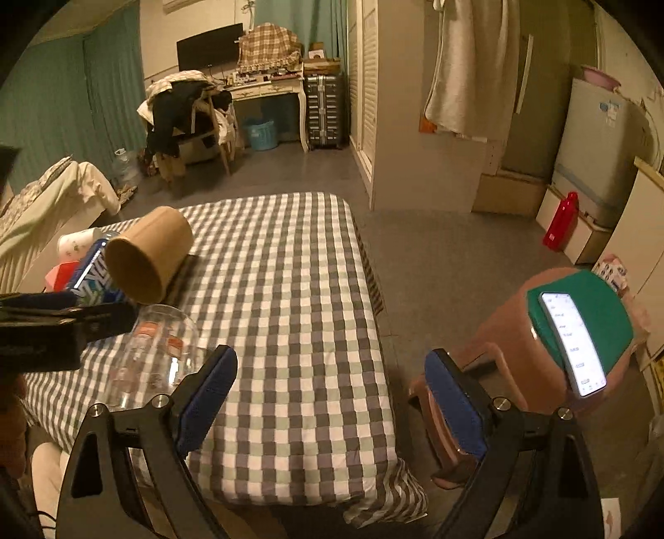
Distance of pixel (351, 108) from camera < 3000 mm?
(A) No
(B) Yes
B
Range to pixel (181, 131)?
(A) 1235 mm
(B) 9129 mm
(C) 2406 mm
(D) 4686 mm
A
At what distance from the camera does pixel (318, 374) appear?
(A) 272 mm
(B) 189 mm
B
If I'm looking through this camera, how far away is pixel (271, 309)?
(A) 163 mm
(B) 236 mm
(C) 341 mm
B
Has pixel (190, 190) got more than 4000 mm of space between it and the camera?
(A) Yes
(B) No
B
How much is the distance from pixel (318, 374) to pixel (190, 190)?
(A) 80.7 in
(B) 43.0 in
A
